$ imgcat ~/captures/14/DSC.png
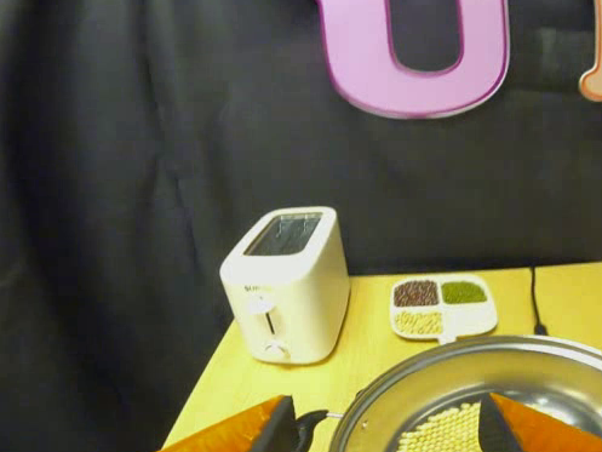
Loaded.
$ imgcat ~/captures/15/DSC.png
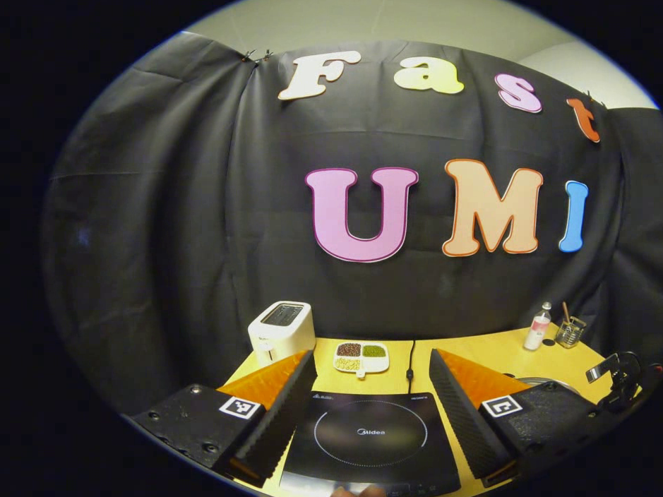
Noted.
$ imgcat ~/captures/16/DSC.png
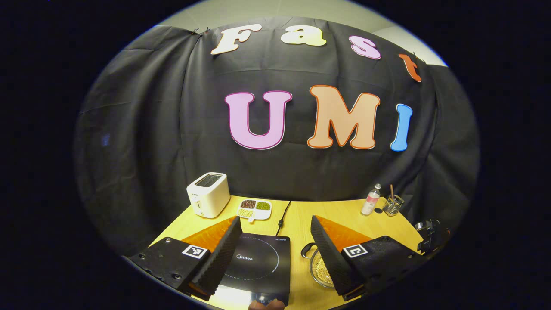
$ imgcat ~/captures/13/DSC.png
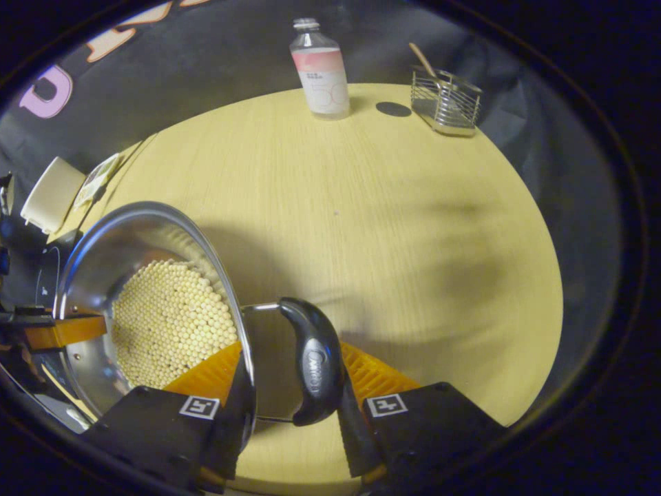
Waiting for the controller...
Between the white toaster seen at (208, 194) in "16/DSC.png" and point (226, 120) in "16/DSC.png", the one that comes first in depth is the white toaster seen at (208, 194) in "16/DSC.png".
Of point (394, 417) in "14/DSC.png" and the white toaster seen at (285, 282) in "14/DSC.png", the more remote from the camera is the white toaster seen at (285, 282) in "14/DSC.png".
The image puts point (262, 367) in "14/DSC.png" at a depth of 508 mm.
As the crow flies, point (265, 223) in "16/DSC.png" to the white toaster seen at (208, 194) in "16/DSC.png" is 274 mm.
